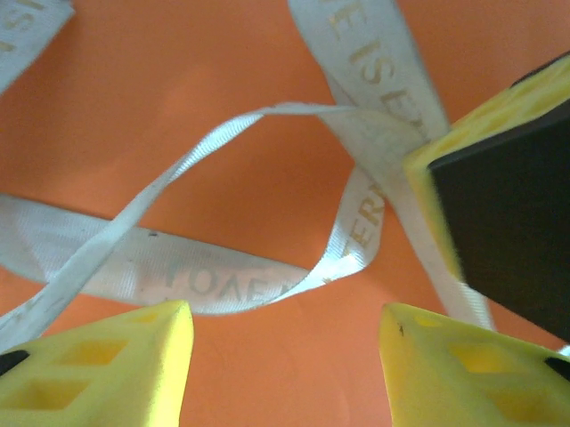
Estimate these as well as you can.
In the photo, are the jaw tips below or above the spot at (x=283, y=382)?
above
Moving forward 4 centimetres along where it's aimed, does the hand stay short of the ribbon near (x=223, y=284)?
no
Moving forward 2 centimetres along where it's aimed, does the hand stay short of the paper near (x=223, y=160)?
yes
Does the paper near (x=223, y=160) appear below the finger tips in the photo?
no
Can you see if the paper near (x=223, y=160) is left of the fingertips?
yes
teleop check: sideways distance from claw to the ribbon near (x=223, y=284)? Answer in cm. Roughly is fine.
left 2 centimetres
